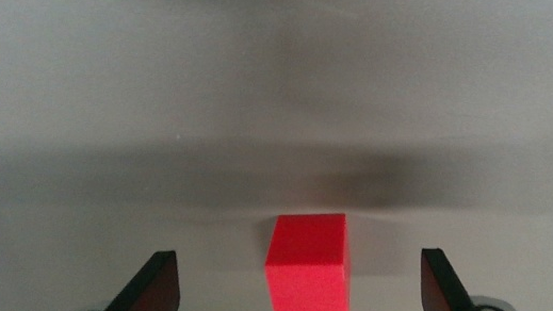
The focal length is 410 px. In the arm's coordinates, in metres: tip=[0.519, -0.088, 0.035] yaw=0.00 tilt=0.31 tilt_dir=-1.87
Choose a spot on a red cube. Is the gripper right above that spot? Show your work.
Red cube: at (307, 261)
Where the gripper would land: (312, 190)
Offset right in the picture ≈ 0.000 m
Offset up in the picture ≈ -0.016 m
Picture right, in the arm's axes = (cos(yaw), sin(yaw)) = (cos(0.00), sin(0.00)) = (1.000, 0.000)
Picture up, in the arm's axes = (-sin(yaw), cos(yaw)) = (0.000, 1.000)
Move = offset right × picture right + offset up × picture up = 0.000 × (1.000, 0.000) + (-0.016) × (0.000, 1.000) = (0.000, -0.016) m
Goal = tip + move = (0.519, -0.088) + (0.000, -0.016) = (0.519, -0.104) m
Length of the move = √(0.000² + (-0.016)²) = 0.016 m
Lined up (within 0.02 m)? 0.016 < 0.02, so yes
